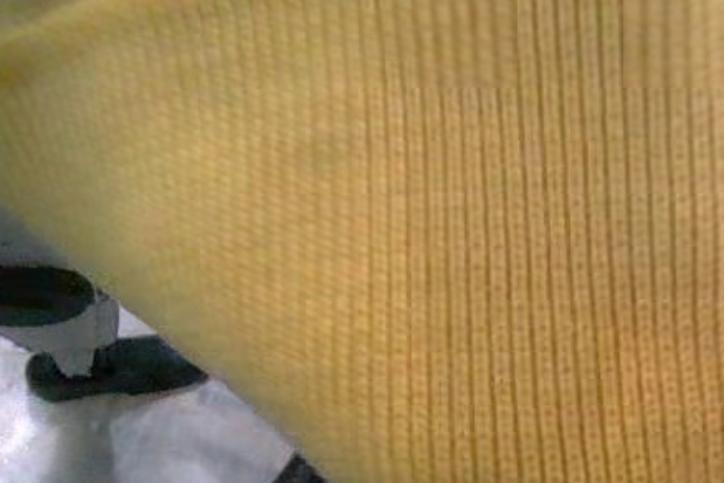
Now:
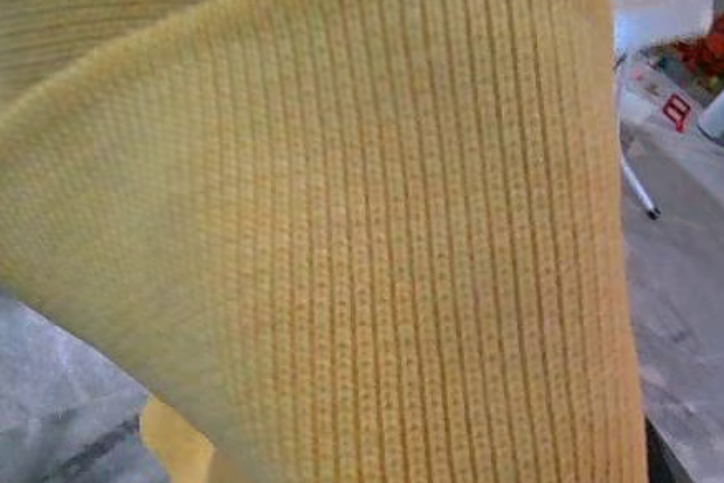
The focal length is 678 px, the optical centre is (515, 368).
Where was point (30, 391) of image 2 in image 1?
hidden
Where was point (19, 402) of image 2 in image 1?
hidden
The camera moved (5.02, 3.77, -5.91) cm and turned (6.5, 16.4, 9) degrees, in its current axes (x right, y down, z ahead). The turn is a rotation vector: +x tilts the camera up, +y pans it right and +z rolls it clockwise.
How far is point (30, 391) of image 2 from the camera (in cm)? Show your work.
Same point in image 1: hidden, so can't triangulate
Estimated depth ≈ 81.3 cm
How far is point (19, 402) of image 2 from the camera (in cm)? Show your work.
Same point in image 1: hidden, so can't triangulate
Estimated depth ≈ 80.2 cm
